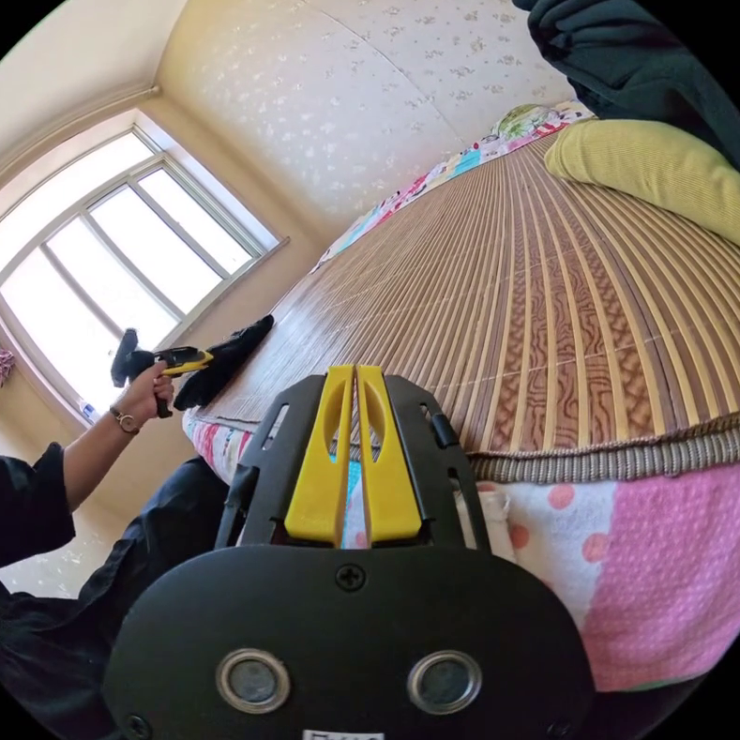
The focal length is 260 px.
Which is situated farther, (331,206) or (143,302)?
(331,206)

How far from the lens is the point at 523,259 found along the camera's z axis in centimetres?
22.2

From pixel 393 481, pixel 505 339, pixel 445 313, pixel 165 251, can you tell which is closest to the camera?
pixel 393 481

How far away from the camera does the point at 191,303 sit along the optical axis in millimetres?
1779

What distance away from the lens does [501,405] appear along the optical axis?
0.452ft

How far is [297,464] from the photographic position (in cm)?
7.3

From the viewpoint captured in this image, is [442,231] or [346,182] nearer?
[442,231]

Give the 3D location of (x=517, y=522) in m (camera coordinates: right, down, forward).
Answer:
(0.063, 0.063, 0.091)

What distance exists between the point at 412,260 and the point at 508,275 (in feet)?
0.794

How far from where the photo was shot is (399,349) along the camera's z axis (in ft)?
0.853

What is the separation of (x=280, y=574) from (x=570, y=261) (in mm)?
256

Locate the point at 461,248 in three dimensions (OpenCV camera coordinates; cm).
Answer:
(13.3, -17.2, 34.3)

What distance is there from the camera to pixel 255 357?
747mm

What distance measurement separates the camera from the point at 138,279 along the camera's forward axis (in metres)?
1.446

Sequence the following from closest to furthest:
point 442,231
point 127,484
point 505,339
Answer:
point 505,339 → point 442,231 → point 127,484

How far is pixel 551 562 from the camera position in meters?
0.071

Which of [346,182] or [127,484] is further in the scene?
[346,182]

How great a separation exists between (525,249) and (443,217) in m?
0.351

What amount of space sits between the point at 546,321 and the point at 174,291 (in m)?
2.328

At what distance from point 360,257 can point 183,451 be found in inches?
66.73

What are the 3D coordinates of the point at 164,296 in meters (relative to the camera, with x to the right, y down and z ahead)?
(-1.554, -0.572, 1.587)

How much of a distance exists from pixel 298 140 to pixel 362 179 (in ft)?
2.138

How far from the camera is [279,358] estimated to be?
53.5 cm
